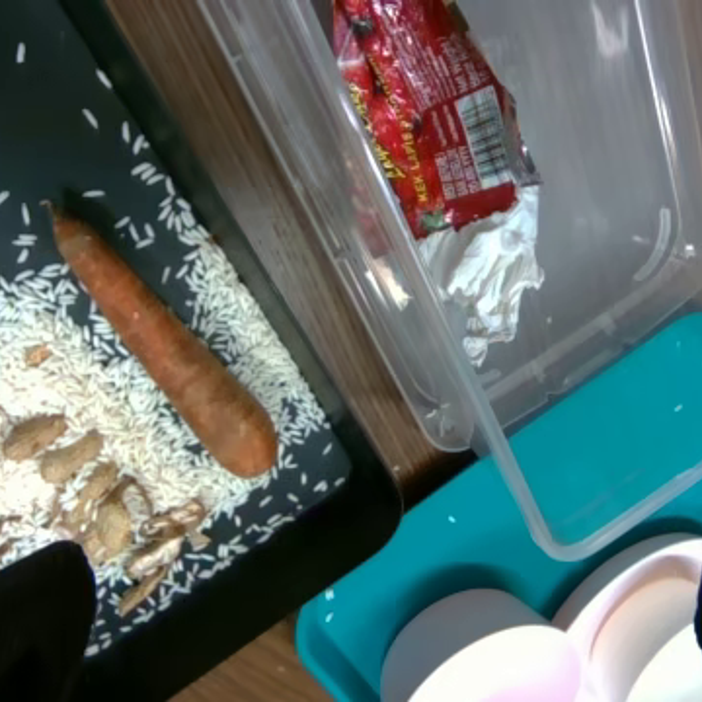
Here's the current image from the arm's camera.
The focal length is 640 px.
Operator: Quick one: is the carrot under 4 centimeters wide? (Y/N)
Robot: Y.
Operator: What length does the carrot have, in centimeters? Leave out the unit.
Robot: 11.7
